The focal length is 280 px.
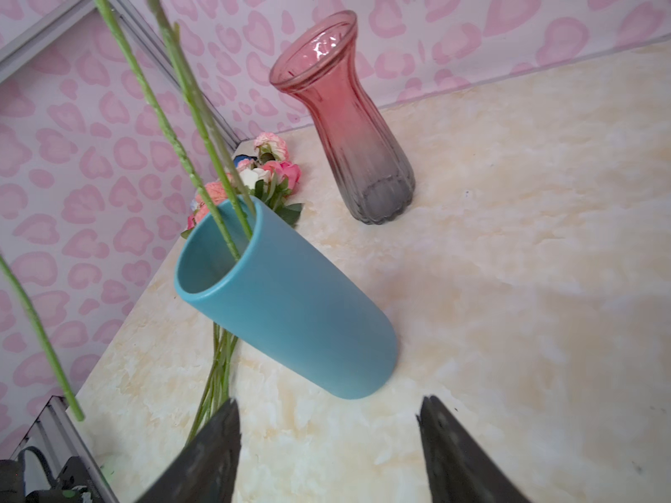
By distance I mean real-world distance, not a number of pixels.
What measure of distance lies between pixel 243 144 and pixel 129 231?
365mm

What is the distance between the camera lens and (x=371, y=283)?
0.36 m

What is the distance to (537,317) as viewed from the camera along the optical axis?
0.26m

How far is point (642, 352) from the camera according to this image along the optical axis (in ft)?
0.72

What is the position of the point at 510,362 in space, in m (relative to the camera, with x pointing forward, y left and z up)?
(0.254, -0.155, -0.092)

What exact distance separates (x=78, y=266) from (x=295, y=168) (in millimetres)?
534

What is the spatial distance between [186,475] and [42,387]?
2.642 ft

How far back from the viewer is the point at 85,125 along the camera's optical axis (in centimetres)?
59.6

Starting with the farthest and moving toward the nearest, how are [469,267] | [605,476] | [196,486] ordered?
1. [469,267]
2. [605,476]
3. [196,486]

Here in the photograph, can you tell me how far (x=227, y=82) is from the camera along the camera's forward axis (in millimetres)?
706

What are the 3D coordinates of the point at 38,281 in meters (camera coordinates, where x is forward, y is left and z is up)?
(0.557, 0.607, -0.056)

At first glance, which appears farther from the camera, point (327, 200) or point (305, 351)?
point (327, 200)

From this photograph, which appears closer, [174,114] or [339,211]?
[339,211]

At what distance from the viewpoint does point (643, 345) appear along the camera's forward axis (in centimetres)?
22.1

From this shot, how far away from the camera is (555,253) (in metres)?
0.28

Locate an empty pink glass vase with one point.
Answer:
(359,130)

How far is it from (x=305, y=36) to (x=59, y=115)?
0.60 metres

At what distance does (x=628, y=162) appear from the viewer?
29.5 cm

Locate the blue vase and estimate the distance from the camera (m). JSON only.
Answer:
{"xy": [285, 300], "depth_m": 0.171}
